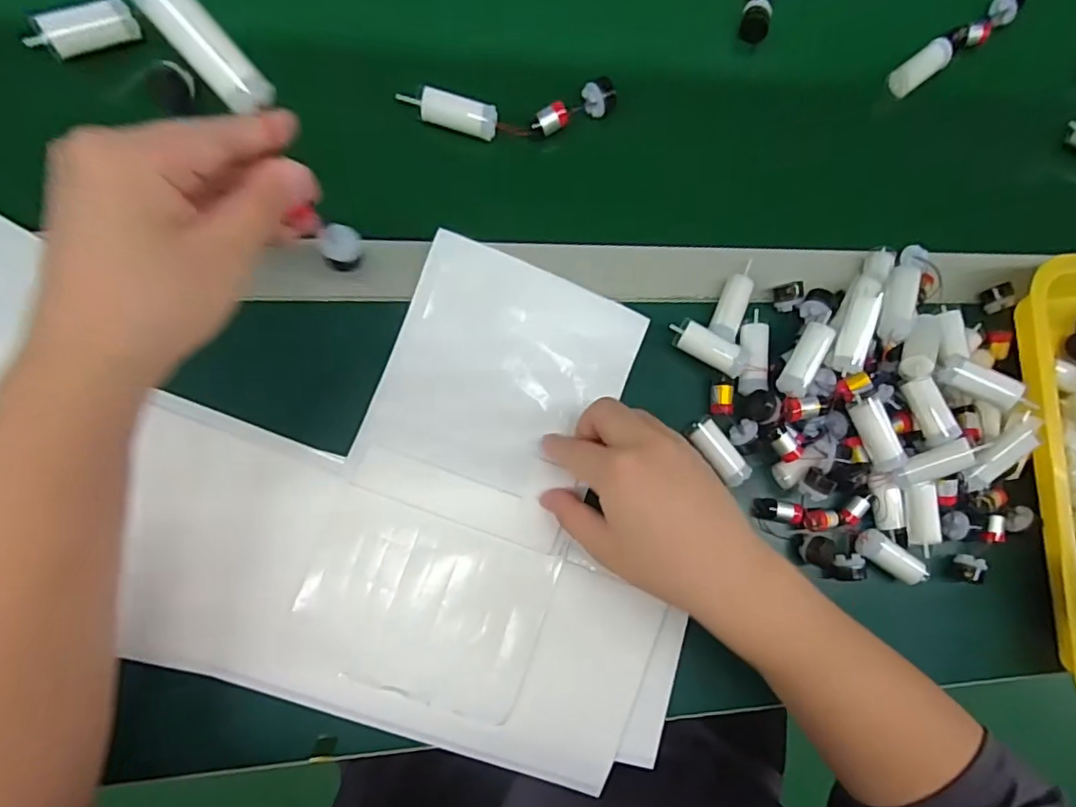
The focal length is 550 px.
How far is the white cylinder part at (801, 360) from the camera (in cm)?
36.7
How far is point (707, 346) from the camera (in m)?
0.370
